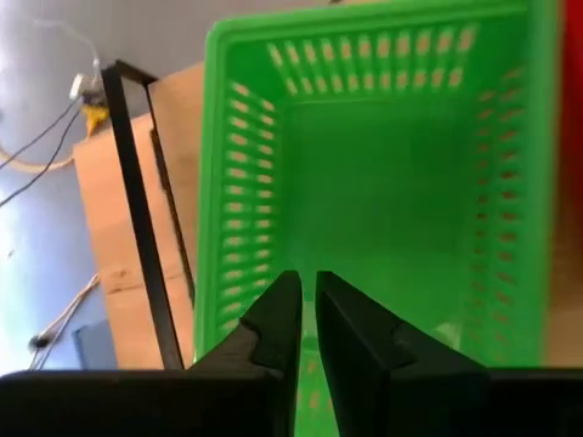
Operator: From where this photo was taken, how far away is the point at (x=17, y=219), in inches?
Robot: About 60.7 inches.
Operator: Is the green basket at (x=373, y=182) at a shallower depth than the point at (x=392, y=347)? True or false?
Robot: False.
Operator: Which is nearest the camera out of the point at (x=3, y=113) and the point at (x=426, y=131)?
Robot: The point at (x=426, y=131).
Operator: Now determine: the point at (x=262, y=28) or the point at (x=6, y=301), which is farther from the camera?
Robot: The point at (x=6, y=301).
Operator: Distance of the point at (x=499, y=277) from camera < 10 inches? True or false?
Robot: True.
